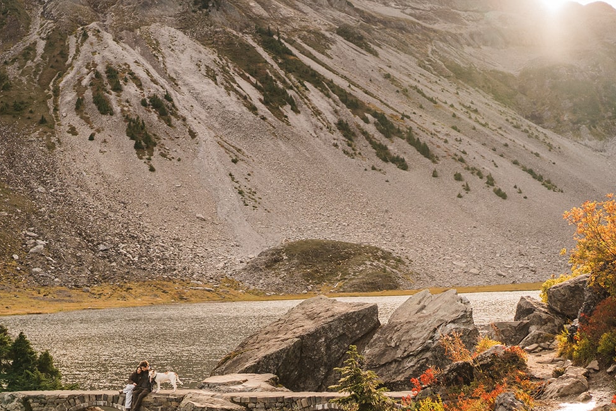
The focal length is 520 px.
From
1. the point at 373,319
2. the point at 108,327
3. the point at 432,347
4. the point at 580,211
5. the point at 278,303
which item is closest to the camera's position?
the point at 580,211

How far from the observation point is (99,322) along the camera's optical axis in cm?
5360

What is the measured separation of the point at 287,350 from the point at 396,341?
17.9 feet

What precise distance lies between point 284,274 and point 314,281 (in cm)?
469

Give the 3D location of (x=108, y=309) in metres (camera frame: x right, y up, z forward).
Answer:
(-24.55, -12.68, 63.63)

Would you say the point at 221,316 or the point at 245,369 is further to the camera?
the point at 221,316

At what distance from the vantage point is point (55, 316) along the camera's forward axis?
2219 inches

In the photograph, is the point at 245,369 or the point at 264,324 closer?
the point at 245,369

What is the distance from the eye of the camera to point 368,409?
17804mm

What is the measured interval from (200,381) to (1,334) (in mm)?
11037

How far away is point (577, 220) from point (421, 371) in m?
9.17

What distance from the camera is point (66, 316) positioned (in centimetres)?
5682

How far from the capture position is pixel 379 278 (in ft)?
259

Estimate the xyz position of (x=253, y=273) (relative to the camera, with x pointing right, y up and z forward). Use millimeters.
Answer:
(-8350, -10171, 79160)

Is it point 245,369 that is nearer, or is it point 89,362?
point 245,369

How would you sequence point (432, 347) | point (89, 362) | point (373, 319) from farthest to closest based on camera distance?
point (89, 362)
point (373, 319)
point (432, 347)

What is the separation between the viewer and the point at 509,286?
260ft

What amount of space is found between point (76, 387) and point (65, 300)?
135 ft

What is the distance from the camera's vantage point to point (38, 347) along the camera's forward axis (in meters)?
40.3

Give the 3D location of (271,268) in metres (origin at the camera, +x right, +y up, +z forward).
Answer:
(-5.74, -9.50, 80.00)

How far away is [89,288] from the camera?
2743 inches

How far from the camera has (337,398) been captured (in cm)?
2091

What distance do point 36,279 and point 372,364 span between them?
193ft
